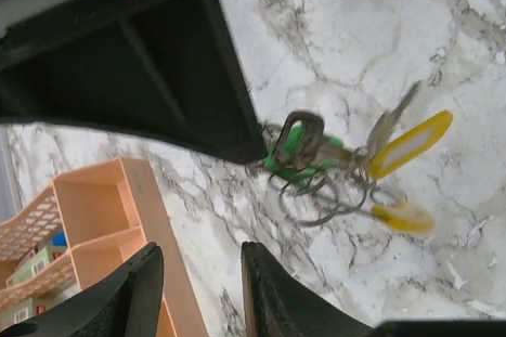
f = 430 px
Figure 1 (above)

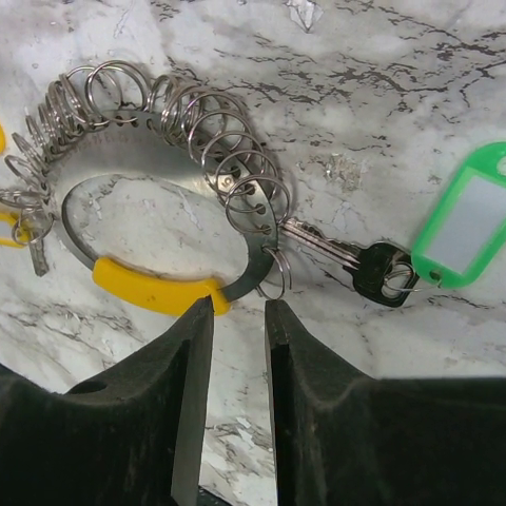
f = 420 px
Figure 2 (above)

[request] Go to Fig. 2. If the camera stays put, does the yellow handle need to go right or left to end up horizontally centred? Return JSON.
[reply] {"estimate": "right"}
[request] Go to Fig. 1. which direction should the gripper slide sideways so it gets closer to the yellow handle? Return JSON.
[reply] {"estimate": "right"}
